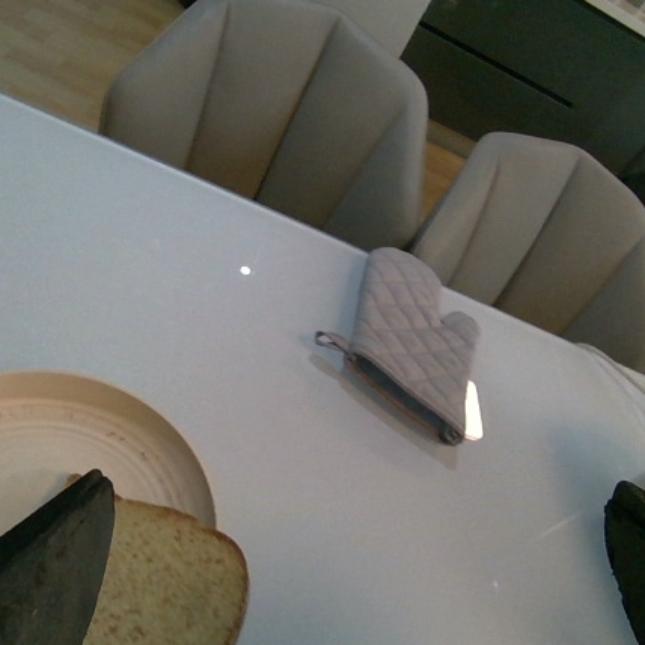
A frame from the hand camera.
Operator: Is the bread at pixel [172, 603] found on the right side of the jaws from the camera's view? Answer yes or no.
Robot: No
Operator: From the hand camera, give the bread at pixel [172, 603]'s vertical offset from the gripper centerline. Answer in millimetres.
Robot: down 216
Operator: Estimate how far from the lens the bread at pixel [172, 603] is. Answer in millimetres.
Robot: 340
